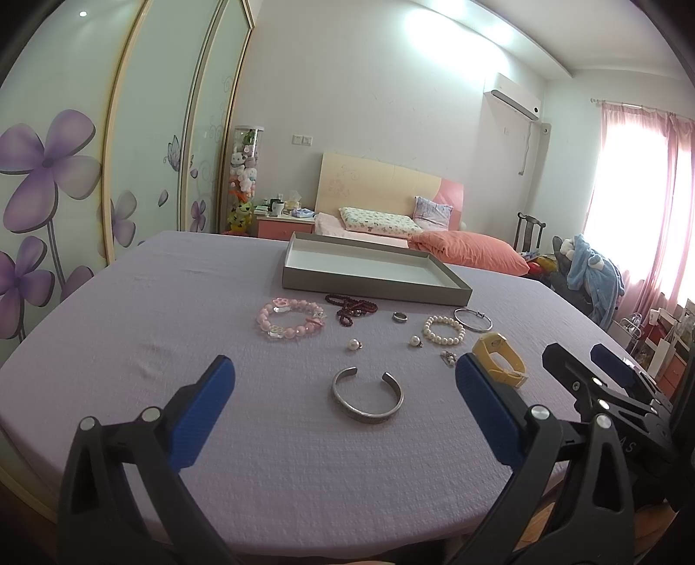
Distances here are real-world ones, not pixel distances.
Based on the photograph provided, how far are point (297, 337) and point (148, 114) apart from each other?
1.21 m

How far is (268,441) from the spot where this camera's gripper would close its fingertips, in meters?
0.11

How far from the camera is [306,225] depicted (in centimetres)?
209.0

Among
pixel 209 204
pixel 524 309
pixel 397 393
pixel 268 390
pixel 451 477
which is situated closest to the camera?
pixel 451 477

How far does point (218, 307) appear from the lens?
0.32 meters

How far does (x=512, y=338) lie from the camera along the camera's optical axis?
1.240 feet

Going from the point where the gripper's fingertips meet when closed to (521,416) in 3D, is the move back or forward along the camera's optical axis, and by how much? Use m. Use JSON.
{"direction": "back", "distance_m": 0.069}

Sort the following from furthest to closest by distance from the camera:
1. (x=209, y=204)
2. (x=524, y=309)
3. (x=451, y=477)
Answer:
1. (x=209, y=204)
2. (x=524, y=309)
3. (x=451, y=477)

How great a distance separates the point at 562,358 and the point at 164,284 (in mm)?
466

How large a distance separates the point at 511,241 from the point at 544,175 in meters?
1.00

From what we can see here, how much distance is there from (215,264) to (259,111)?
7.085 feet

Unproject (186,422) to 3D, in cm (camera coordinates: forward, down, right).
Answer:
(6.1, 4.1, -4.8)

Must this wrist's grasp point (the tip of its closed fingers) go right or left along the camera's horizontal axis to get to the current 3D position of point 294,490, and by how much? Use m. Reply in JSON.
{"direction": "left", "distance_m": 0.035}

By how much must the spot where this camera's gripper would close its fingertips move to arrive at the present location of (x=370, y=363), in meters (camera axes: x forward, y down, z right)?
(0.148, 0.052, 0.026)

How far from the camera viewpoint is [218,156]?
1.89 meters

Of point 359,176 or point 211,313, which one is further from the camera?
point 359,176

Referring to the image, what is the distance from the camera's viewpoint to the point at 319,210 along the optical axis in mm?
2330

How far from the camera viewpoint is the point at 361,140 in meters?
2.19

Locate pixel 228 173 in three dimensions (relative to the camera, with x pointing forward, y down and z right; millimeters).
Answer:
(2019, -959, -1027)

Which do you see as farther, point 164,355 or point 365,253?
point 365,253

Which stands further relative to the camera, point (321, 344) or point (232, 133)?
point (232, 133)

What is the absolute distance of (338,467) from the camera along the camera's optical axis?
0.530 feet

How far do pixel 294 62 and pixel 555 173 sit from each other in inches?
119.90

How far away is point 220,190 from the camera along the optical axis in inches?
81.05

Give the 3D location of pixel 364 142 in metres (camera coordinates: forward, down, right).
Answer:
(2.203, -1.299, 0.160)

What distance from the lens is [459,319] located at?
16.03 inches

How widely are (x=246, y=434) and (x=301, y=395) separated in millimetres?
64
